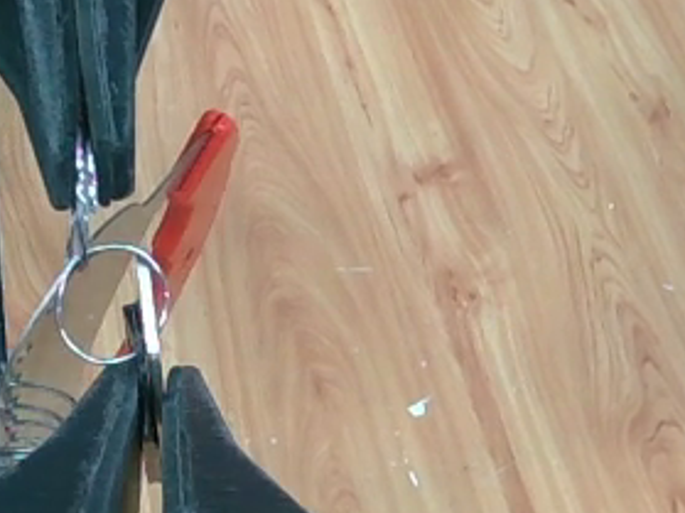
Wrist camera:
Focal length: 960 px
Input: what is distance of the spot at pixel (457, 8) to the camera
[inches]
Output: The camera is 28.8 in from the spot at pixel (457, 8).
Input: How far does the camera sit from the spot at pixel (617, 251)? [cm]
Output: 64.4 cm from the camera.
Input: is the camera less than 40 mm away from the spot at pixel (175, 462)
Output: no
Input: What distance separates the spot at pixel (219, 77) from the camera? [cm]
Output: Close to 65.2 cm.
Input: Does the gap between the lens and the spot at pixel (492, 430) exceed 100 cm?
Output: no
